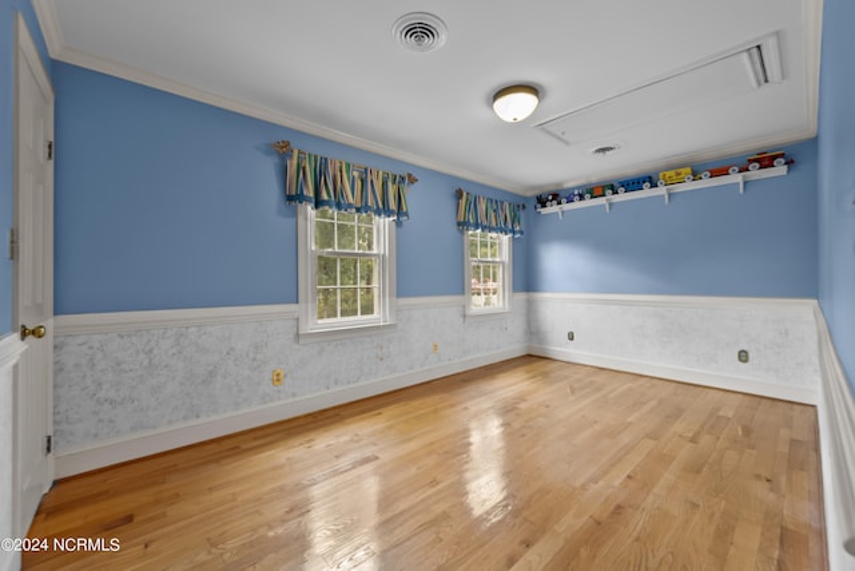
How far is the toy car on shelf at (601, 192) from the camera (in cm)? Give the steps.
Endpoints: (584, 193), (614, 188)
Physical span ≈ 39.8 cm
Span in pixels = sqrt((614 - 584)^2 + (193 - 188)^2) = 30 px
Focal length ≈ 360 px
Distance = focal length * physical span / span in pixels = 360 * 39.8 / 30 = 477.6 cm
